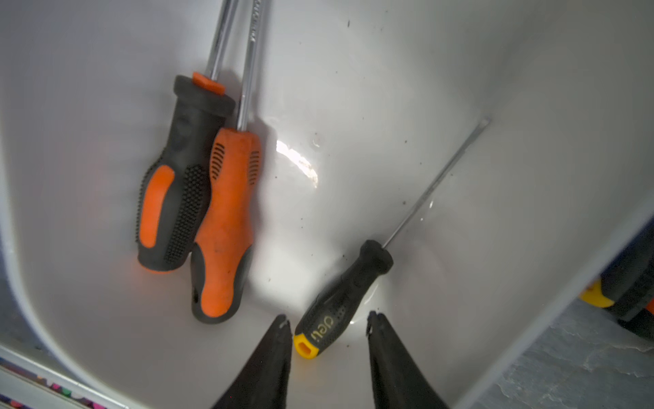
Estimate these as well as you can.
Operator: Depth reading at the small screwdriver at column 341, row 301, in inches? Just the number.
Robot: 5.1
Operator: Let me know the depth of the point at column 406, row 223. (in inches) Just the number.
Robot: 5.4
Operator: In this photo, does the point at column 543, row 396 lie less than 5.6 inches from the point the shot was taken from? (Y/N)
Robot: N
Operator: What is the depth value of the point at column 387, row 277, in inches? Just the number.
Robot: 5.9
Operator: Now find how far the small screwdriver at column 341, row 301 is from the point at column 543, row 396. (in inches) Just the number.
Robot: 7.7
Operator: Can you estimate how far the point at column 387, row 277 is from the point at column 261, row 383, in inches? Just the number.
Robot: 4.1
